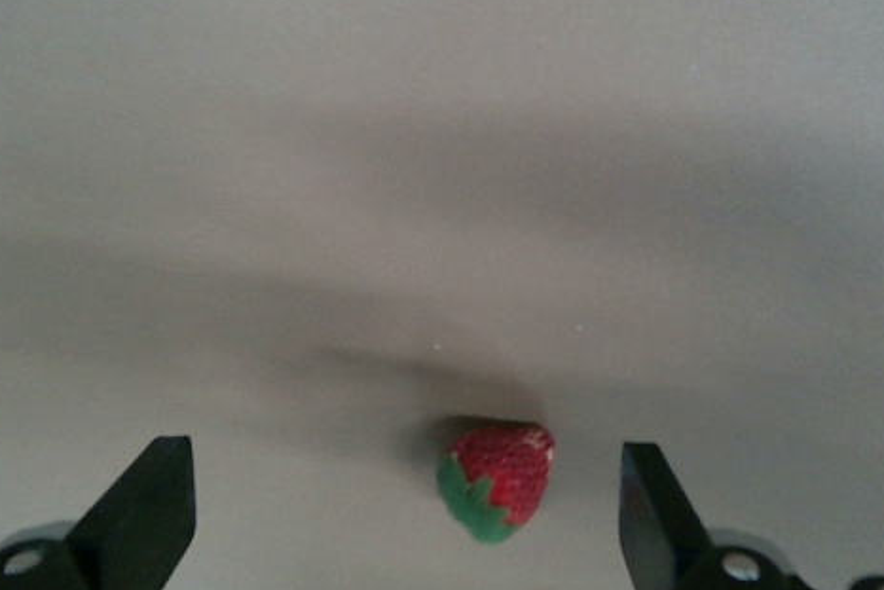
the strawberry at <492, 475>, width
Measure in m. 0.032
